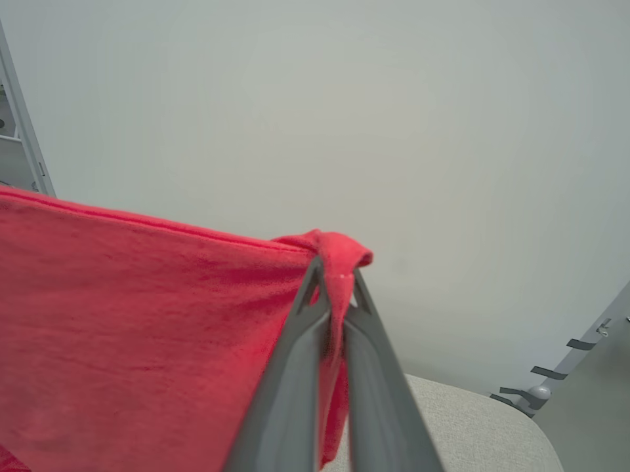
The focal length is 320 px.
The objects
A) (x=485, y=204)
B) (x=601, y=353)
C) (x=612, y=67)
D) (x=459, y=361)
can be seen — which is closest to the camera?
(x=612, y=67)

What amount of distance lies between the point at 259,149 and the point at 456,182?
327 mm

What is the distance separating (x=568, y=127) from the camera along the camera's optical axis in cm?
40.3

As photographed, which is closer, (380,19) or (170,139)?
(380,19)

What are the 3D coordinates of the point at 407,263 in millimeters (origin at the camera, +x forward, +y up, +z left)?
(583, -52, -169)

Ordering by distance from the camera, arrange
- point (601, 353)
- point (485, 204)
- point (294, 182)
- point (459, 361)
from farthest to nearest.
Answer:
point (601, 353) > point (459, 361) > point (294, 182) > point (485, 204)

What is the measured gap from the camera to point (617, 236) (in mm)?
451

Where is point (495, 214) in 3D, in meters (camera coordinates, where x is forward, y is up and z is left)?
(0.490, 0.034, -0.279)

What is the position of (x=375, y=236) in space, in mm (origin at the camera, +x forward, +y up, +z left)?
(575, -1, -107)

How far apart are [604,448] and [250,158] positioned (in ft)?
3.93

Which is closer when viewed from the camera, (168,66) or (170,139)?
(168,66)

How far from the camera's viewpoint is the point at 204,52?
50.0 centimetres

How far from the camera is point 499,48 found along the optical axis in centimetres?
38.5

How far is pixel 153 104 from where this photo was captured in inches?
22.69

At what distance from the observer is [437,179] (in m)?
0.49

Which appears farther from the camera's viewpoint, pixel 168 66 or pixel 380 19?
pixel 168 66

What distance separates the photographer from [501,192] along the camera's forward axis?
47.1cm

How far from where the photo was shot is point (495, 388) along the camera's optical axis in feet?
2.20

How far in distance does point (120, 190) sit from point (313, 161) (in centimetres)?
46.3

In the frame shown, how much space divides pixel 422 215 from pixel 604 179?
248mm

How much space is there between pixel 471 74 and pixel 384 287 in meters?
0.39

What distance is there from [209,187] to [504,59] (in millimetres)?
520

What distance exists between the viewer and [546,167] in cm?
43.6
